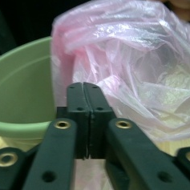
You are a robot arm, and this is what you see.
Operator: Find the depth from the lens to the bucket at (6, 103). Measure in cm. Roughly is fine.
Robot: about 25 cm
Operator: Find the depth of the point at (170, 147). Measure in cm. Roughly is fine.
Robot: about 33 cm
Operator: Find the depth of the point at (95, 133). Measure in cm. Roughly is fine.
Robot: about 9 cm
